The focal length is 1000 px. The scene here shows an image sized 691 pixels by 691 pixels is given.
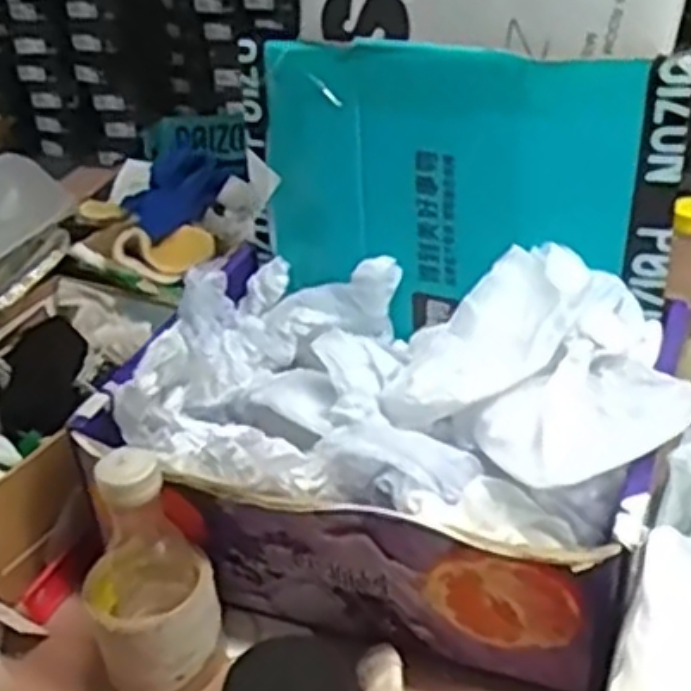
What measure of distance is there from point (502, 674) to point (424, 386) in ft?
0.663

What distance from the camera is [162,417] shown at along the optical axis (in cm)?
74.3

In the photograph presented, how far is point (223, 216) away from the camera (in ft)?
3.651

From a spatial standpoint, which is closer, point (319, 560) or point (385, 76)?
point (319, 560)

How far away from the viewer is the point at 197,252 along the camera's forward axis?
106.5 centimetres

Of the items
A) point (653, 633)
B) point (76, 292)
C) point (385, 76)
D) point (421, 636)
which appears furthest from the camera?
point (76, 292)

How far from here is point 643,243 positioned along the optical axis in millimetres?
792

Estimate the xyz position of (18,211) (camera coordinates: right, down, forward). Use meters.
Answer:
(-0.317, -0.129, 0.969)

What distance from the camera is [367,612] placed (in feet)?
2.301

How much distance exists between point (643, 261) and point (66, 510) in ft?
1.626

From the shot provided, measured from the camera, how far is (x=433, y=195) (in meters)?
0.836

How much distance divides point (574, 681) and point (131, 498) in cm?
31.0

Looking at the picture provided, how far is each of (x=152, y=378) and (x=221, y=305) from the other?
0.143 metres

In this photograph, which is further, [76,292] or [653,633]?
[76,292]

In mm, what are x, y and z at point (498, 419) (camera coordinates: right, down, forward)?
(103, 50, 678)

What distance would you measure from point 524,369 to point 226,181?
0.545 m

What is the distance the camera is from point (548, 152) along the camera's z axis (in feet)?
2.560

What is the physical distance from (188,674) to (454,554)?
0.209m

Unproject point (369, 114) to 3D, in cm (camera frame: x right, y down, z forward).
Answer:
(1.9, -18.8, 83.0)

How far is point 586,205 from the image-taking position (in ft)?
2.581

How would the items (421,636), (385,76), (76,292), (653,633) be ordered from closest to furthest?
(653,633) → (421,636) → (385,76) → (76,292)

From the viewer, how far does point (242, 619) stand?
0.777 meters

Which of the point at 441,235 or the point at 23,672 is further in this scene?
the point at 441,235
